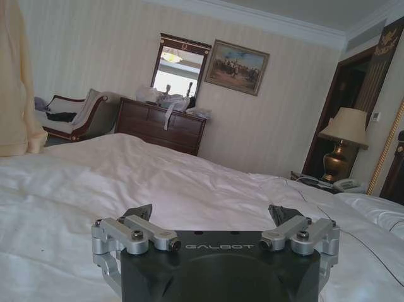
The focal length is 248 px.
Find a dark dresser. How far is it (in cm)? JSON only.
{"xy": [161, 128], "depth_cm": 327.9}
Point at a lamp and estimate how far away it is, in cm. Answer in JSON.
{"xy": [343, 141], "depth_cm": 228.1}
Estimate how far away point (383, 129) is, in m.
2.17
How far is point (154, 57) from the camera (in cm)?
364.1
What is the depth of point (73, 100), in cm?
373.0
